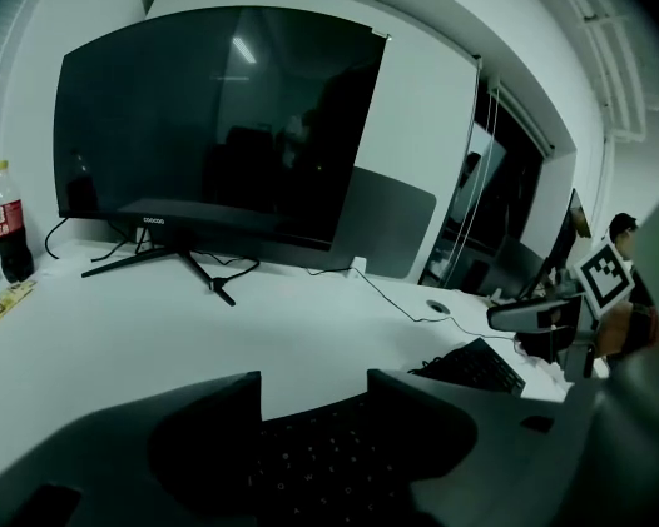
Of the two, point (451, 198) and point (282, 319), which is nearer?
point (282, 319)

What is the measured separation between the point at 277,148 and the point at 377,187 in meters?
0.24

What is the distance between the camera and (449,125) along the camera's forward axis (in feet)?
1.87

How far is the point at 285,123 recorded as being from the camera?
22.3 centimetres

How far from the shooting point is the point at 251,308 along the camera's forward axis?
10.90 inches

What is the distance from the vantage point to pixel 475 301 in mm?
574

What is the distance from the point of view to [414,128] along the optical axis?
55.5 cm

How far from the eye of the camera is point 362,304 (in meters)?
0.37

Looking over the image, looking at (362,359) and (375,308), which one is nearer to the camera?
(362,359)

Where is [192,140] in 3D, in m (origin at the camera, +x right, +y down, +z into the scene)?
(-0.191, -0.181, 0.207)

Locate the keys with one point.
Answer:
(315, 482)

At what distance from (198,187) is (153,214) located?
0.332 feet

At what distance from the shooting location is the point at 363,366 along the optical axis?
22.8 centimetres

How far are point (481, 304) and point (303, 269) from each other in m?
0.61

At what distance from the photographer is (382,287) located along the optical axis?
479mm

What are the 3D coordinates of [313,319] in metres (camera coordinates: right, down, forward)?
(-0.025, 0.091, 0.294)

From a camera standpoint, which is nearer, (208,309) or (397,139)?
(208,309)

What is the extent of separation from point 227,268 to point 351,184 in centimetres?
31.9
